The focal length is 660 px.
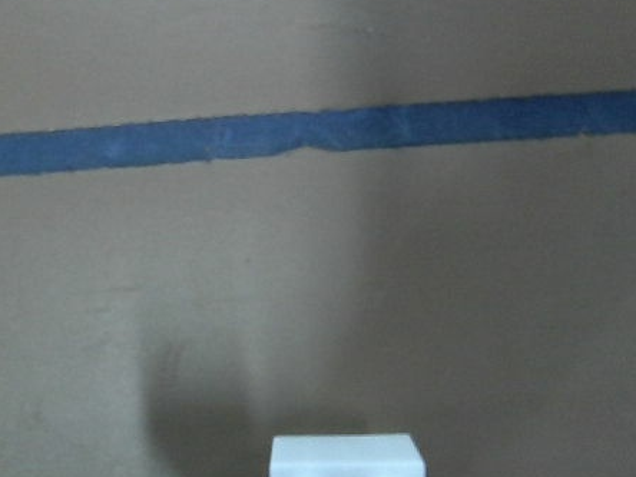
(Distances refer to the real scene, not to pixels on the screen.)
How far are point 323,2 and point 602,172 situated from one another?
80 millimetres

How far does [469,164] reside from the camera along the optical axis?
166 mm

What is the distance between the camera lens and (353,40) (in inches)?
6.50

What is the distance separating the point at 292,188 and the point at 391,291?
35 millimetres

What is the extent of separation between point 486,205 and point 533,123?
23mm

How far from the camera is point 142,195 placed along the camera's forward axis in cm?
16.3

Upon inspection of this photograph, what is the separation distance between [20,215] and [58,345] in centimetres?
3.4

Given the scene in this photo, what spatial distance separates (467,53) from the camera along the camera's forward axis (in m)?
0.165

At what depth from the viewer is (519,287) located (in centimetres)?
16.5

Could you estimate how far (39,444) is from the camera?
16.3 cm

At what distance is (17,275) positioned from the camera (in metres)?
0.163

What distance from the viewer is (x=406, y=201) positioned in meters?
0.165

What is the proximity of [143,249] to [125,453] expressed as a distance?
0.169 ft

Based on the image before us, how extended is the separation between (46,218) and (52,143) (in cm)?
1.8

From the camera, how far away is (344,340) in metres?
0.164

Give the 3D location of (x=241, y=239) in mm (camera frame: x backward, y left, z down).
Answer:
(-164, 19, 0)

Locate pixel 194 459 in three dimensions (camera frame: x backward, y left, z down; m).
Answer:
(-0.163, 0.031, 0.056)

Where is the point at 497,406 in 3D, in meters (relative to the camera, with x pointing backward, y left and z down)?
(-0.165, -0.045, 0.042)
